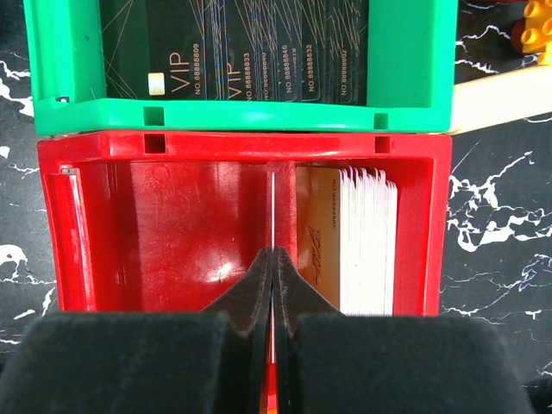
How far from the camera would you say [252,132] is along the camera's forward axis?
131mm

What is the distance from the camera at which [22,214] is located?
0.599 feet

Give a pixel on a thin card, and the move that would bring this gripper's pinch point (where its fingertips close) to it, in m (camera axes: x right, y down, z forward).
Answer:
(273,208), offset (0.000, -0.021, 0.060)

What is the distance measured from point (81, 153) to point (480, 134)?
9.98 inches

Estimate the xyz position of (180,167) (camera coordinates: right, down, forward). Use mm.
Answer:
(-55, -25, 195)

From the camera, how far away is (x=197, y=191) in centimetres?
19.9

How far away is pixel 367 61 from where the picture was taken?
194 mm

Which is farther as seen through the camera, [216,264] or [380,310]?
[216,264]

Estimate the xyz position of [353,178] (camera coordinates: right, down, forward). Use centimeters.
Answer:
(3.7, -1.5, 16.4)

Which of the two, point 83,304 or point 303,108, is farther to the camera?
point 83,304

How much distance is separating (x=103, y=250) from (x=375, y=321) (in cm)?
16.6

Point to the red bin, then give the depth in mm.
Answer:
(242, 142), 126 mm

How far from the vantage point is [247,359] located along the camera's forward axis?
1.91 inches

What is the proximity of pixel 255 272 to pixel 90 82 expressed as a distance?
0.402 feet

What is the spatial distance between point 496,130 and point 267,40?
0.182 metres

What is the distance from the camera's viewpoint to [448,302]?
0.849 ft

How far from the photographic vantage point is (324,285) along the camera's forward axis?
18.6cm

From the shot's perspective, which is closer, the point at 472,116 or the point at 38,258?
the point at 38,258

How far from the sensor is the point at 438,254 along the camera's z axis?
15.6 centimetres
